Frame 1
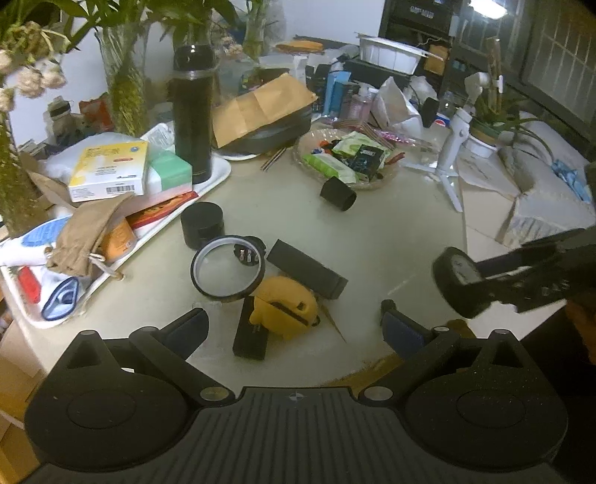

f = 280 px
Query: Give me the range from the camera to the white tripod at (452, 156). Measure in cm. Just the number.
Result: 53.4
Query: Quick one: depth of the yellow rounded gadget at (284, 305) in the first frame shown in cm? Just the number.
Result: 25.1
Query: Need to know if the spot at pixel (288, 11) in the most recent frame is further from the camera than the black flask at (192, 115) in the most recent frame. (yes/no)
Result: Yes
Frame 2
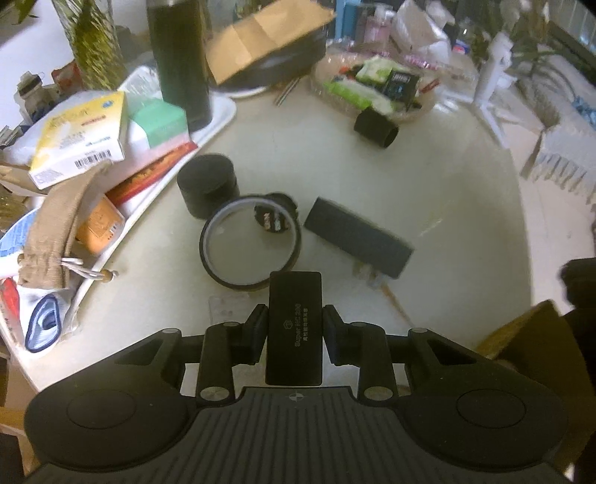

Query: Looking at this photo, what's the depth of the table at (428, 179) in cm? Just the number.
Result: 31.4
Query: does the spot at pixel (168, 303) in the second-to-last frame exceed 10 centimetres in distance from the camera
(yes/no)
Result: Yes
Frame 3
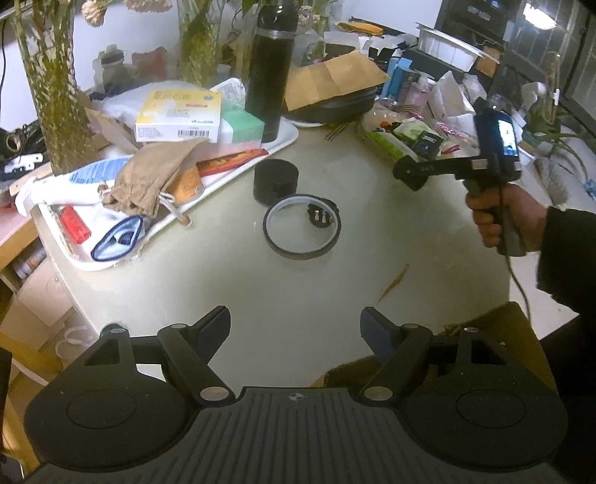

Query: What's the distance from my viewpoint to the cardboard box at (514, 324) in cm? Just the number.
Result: 22.0
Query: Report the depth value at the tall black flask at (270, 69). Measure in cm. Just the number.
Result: 35.6
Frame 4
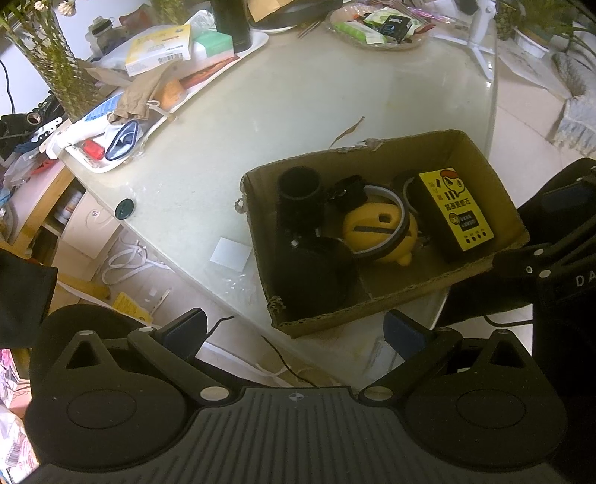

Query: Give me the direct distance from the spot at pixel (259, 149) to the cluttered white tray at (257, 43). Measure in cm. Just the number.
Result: 30.8
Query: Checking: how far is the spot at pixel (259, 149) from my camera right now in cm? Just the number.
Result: 33.3
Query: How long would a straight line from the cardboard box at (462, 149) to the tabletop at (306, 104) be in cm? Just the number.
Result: 22.8
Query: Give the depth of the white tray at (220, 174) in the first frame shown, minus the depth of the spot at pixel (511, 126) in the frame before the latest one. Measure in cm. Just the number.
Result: 23.2
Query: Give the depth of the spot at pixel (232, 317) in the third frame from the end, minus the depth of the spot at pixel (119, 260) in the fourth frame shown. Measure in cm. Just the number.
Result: -55.0
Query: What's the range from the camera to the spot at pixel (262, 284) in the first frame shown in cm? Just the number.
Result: 25.9
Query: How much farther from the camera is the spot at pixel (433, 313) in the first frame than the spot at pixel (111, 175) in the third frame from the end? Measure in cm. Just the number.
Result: 8.4
